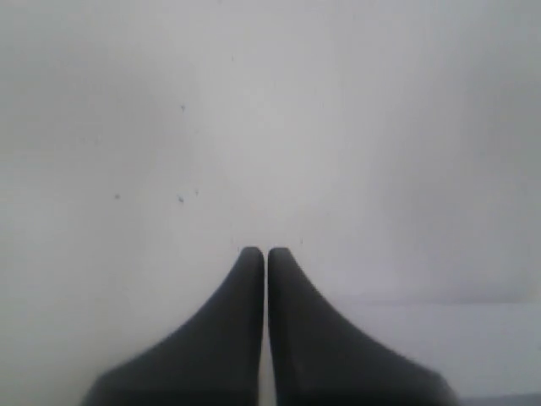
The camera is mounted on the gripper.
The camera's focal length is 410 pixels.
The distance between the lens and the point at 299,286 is 9.0 cm.
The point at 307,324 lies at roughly 7.4 cm from the camera.
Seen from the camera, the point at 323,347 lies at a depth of 6.6 cm.
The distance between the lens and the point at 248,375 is 5.5 cm.
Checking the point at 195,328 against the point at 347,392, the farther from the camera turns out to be the point at 195,328.
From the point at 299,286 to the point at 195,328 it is 2.6 cm.
